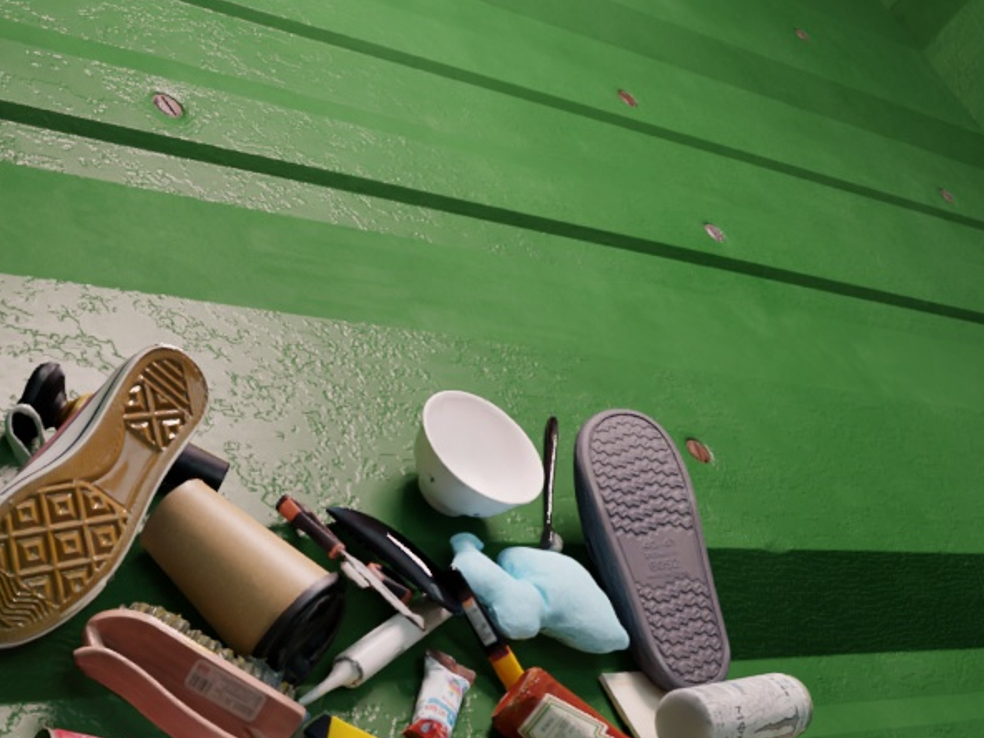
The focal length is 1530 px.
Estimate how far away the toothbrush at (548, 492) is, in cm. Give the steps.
Edge pixels: (550, 416), (553, 551)
Physical span parallel to the image plane: about 12.2 cm
Span in the image = sqrt((553 - 550)^2 + (551 - 416)^2) = 135 px
Distance from the camera = focal length * physical span / span in the image = 1530 * 12.2 / 135 = 138.3 cm
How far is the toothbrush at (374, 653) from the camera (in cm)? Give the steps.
Edge pixels: (302, 704), (438, 606)
Physical span parallel to the image plane: about 12.0 cm
Span in the image = sqrt((438 - 302)^2 + (704 - 606)^2) = 168 px
Distance from the camera = focal length * physical span / span in the image = 1530 * 12.0 / 168 = 109.3 cm
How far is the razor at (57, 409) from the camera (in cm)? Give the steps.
Edge pixels: (27, 378), (220, 490)
Physical span parallel to the image plane: about 15.8 cm
Span in the image = sqrt((220 - 27)^2 + (490 - 378)^2) = 223 px
Distance from the camera = focal length * physical span / span in the image = 1530 * 15.8 / 223 = 108.4 cm
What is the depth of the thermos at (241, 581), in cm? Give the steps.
Edge pixels: (148, 517), (331, 644)
Physical span parallel to the image plane: about 15.0 cm
Span in the image = sqrt((331 - 148)^2 + (644 - 517)^2) = 223 px
Distance from the camera = focal length * physical span / span in the image = 1530 * 15.0 / 223 = 102.9 cm
